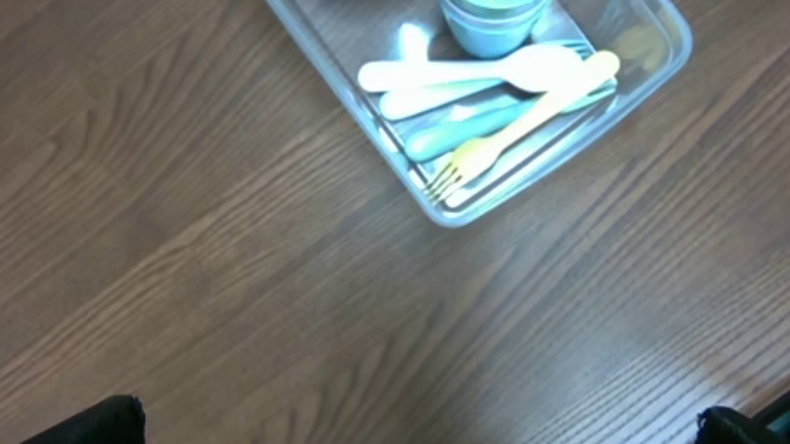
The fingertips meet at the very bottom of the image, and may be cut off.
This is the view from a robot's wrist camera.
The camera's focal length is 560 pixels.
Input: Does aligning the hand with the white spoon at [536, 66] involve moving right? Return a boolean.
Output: True
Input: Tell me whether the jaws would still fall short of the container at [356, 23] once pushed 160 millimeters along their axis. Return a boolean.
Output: True
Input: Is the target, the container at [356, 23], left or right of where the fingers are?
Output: Left!
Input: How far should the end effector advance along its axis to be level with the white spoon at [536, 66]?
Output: The white spoon at [536, 66]: 33.6 centimeters.
